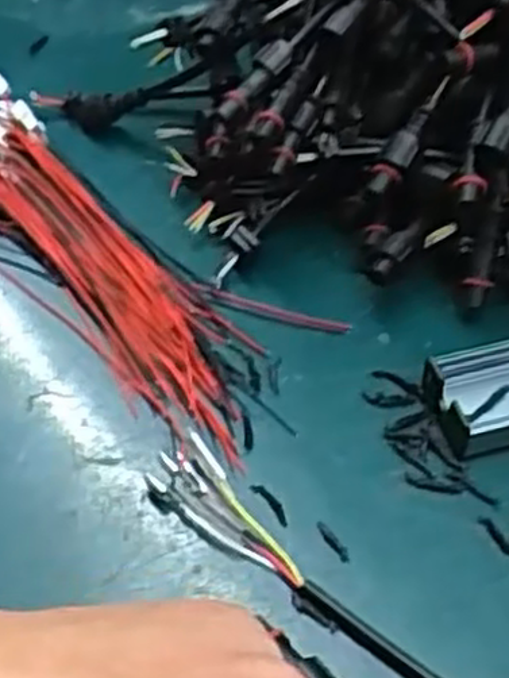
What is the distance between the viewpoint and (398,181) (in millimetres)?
317

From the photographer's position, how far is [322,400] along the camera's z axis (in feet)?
0.99

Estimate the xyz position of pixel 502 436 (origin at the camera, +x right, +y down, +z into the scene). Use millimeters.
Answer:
(72, 28, 282)

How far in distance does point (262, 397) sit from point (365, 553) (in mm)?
61

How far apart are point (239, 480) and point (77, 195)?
140 mm

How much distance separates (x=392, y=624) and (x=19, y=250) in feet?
0.62

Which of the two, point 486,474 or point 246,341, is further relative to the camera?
point 246,341

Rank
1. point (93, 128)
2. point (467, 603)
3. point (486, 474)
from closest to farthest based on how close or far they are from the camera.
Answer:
point (467, 603) → point (486, 474) → point (93, 128)

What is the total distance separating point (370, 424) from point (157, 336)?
7.6 centimetres

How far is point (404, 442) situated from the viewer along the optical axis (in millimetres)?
288

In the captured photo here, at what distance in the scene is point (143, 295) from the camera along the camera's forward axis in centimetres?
33.1

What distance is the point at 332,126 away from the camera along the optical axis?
0.33m

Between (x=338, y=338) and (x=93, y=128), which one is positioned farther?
(x=93, y=128)

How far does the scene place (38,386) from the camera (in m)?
0.31

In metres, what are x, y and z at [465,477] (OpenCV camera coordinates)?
(0.060, 0.040, 0.280)

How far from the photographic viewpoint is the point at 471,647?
24.5cm

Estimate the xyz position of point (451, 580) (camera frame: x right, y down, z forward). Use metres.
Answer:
(0.052, 0.064, 0.259)

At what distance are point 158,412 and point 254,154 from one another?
3.55 inches

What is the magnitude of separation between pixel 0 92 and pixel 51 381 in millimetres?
159

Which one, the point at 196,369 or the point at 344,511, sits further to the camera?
the point at 196,369

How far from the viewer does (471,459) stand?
0.28 metres

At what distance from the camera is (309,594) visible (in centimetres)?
25.6

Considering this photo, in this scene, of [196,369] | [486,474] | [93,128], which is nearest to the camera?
[486,474]
